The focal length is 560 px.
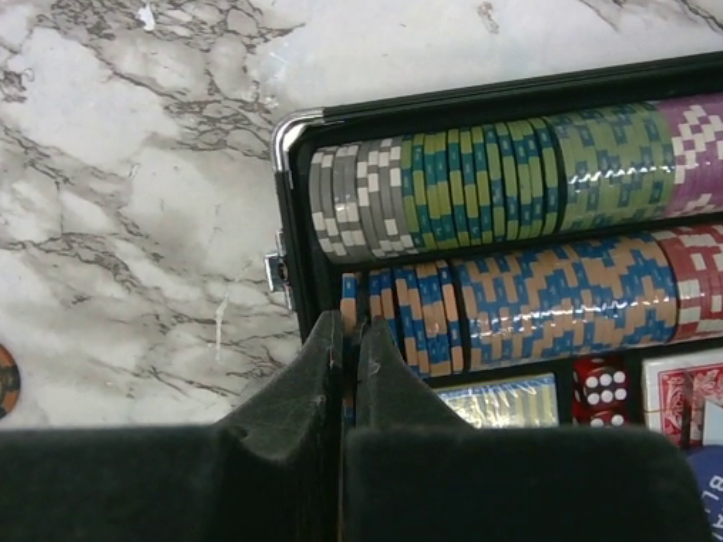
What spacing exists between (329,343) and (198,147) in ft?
0.419

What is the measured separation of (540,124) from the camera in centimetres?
17.4

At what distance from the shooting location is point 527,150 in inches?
6.62

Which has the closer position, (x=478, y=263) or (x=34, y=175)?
(x=478, y=263)

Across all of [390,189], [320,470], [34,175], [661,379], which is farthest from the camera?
[34,175]

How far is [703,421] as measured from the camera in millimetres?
196

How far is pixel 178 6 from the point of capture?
0.208 m

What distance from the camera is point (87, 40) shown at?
0.211m

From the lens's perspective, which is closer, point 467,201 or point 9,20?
point 467,201

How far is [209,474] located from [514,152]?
0.486 feet

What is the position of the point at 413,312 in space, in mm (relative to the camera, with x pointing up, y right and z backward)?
(-13, 17, -177)

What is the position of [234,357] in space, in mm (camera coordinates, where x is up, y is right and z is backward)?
(-35, -51, -230)

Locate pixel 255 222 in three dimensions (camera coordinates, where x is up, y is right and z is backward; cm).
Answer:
(1.9, -4.1, -22.0)

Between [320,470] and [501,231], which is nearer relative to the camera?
[320,470]

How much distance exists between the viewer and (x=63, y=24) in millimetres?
210

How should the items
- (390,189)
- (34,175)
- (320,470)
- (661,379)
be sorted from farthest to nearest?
1. (34,175)
2. (661,379)
3. (390,189)
4. (320,470)

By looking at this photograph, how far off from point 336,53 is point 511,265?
0.103m

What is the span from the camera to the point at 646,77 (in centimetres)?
17.2

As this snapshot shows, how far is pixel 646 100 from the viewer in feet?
0.583

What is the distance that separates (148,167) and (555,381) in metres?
0.174

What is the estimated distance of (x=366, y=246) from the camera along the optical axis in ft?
0.581

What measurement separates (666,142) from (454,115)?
65 millimetres

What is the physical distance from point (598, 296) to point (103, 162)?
0.615 ft
